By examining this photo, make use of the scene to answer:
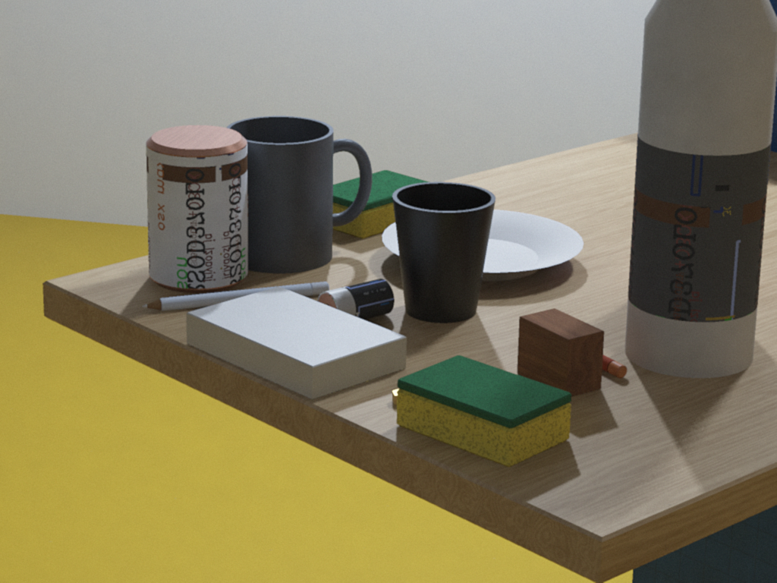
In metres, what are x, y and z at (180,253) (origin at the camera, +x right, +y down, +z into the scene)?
(-0.152, -0.028, 1.534)

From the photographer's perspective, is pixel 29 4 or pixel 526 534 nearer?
pixel 526 534

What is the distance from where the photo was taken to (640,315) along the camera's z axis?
141.7cm

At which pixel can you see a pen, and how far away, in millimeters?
[229,296], 1522 millimeters

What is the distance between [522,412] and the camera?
1.265 metres

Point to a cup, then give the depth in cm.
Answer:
[442,247], 147.1 cm

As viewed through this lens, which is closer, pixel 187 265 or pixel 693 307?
pixel 693 307

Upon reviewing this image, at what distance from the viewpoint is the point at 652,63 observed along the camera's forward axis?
1361mm

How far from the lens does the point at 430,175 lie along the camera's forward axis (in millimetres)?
4054

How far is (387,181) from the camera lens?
5.651 feet

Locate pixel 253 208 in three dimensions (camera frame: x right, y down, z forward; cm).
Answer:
(-10.1, -6.2, 157.9)

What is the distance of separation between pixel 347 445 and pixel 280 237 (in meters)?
0.290

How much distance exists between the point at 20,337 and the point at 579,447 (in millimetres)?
2447

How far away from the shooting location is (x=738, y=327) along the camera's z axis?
140.5cm

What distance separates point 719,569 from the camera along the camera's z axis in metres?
2.101

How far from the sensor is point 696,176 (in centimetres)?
136.2

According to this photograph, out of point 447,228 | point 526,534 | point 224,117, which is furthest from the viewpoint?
point 224,117

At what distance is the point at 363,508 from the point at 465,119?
1.192 metres

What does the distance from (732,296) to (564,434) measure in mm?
175
